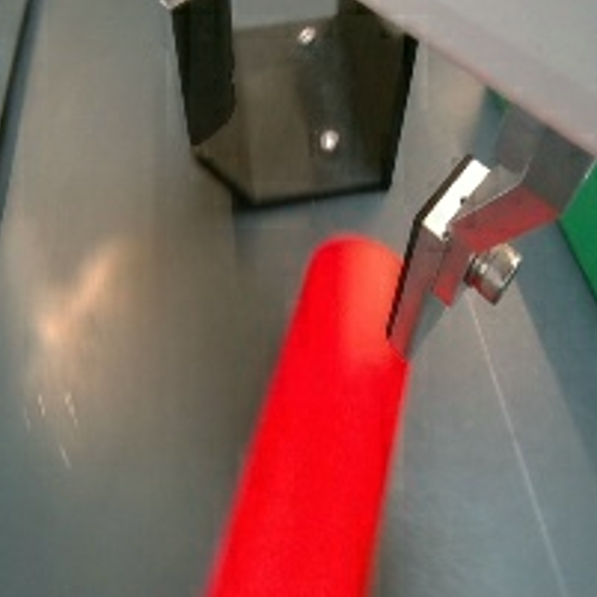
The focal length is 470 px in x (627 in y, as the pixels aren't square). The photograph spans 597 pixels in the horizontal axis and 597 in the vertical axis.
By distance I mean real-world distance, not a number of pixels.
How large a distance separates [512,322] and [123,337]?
0.189 m

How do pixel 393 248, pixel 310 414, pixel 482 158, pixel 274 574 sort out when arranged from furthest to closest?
1. pixel 482 158
2. pixel 393 248
3. pixel 310 414
4. pixel 274 574

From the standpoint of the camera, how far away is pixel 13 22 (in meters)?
0.309

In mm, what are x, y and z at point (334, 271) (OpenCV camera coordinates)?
(14, -8, 183)

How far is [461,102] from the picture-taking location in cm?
29.6

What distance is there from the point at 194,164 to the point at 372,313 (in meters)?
0.147

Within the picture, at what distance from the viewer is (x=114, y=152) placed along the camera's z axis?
0.900 feet

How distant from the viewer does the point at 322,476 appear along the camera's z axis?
147 millimetres

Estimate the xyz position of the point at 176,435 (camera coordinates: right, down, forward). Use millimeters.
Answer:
(-54, 45, 202)

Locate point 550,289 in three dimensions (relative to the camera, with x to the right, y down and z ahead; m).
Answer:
(0.127, -0.003, 0.237)

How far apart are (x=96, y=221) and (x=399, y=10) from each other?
0.726 ft

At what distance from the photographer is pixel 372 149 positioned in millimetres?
262

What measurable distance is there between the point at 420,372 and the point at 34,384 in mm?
180

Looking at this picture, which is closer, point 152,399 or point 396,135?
point 152,399

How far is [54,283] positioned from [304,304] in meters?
0.138

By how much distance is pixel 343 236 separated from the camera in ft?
0.821

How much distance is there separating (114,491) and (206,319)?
0.072 m

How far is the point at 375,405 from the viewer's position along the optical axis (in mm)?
160

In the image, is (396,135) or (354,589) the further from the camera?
(396,135)

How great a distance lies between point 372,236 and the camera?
25.1 cm

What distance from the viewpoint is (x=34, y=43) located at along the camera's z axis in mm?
318

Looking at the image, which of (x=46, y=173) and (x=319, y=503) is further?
(x=46, y=173)

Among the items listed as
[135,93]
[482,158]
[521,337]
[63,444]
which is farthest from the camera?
[135,93]
